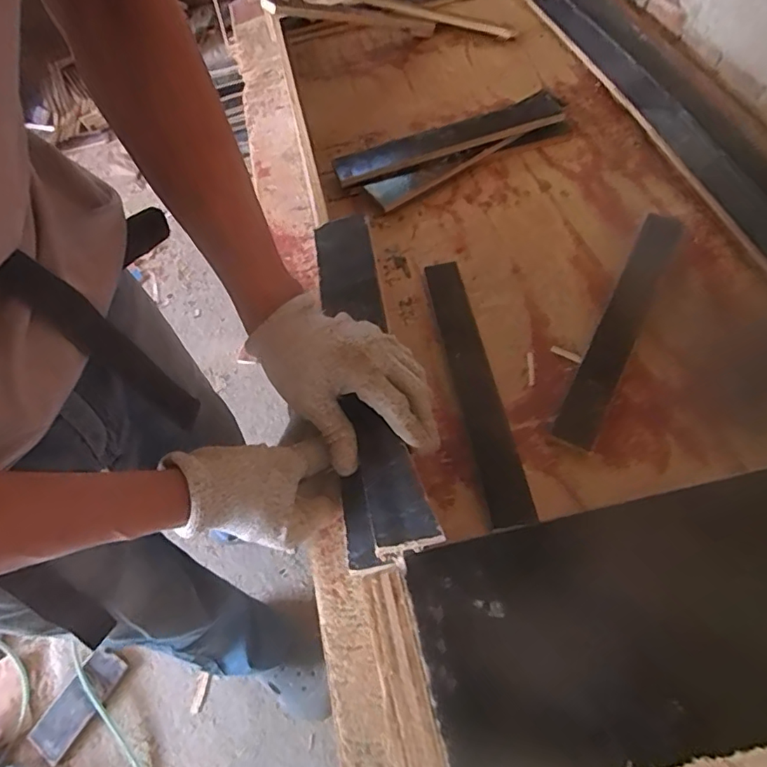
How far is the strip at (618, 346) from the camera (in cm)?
64.9
